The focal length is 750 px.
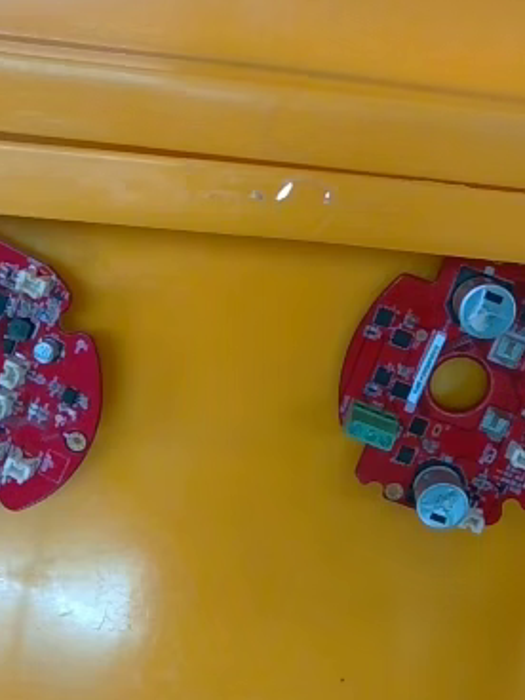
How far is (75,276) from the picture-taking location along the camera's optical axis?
0.229 meters

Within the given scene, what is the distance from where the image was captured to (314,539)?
262 mm

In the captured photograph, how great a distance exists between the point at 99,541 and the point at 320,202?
15.5 cm

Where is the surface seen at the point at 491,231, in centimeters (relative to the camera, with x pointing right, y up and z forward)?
(5.0, 2.6, 16.6)

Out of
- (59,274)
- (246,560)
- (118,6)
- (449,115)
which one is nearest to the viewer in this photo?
(449,115)

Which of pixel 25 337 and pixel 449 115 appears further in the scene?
pixel 25 337

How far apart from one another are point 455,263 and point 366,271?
1.06 inches

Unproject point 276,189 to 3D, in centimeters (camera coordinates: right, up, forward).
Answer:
(0.3, 3.3, 16.0)

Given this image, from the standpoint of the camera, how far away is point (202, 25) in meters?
0.210

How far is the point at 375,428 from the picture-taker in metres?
0.232

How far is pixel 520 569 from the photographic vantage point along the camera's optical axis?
271 millimetres

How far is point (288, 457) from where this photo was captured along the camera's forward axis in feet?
0.825

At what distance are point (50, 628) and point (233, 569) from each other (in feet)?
0.237

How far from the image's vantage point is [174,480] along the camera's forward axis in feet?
0.827

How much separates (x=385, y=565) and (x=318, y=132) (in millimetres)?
168

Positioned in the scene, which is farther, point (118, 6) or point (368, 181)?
point (118, 6)

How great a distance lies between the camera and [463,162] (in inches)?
6.35

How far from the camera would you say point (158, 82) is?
15.4 centimetres

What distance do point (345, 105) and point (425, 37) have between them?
73mm

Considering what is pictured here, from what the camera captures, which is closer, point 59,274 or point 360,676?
point 59,274

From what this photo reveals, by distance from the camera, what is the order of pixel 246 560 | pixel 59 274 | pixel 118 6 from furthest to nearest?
pixel 246 560 > pixel 59 274 > pixel 118 6

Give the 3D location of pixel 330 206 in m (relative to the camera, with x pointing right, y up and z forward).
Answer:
(0.014, 0.030, 0.161)

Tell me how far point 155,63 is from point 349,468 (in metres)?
0.140
